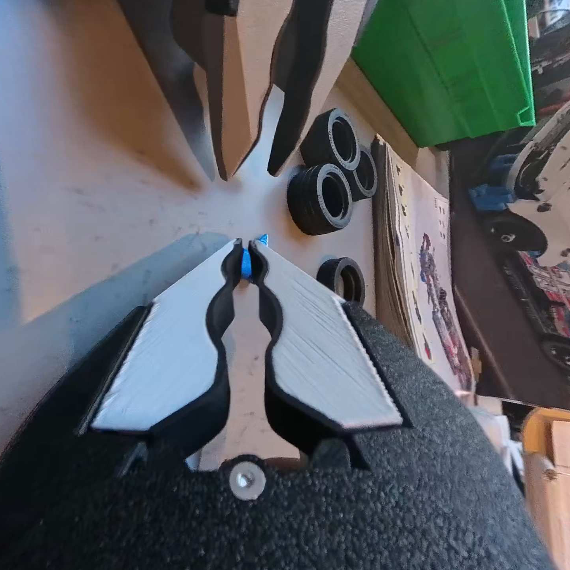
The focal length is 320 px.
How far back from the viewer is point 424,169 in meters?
0.412

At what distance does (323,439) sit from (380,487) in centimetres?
1.6

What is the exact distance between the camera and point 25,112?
99 mm

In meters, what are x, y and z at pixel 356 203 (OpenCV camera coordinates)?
(0.058, -0.068, 0.275)

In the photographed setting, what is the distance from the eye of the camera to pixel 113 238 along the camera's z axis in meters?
0.120

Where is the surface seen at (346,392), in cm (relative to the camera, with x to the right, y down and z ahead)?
(1.3, 2.4, 7.3)

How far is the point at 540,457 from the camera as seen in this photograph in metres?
0.414

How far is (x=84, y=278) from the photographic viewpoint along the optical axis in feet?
0.363

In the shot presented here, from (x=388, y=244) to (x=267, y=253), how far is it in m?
0.185

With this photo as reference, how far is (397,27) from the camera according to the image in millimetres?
254

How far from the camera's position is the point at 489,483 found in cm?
6.1

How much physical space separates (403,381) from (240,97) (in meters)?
0.112

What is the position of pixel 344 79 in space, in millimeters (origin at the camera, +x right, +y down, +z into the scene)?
(48, -174, 274)

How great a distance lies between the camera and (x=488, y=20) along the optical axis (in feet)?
0.789

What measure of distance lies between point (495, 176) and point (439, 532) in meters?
0.502

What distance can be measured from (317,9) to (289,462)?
0.218 metres

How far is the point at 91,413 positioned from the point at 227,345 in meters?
0.098

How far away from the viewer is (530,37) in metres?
0.442
